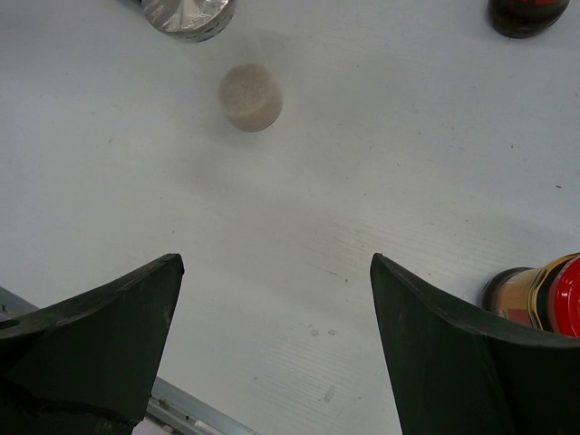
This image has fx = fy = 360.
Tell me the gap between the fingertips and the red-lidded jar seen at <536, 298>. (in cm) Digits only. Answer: 14.9
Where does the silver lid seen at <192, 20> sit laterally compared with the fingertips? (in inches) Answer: left by 2.3
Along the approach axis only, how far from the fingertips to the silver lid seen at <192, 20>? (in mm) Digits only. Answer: 170
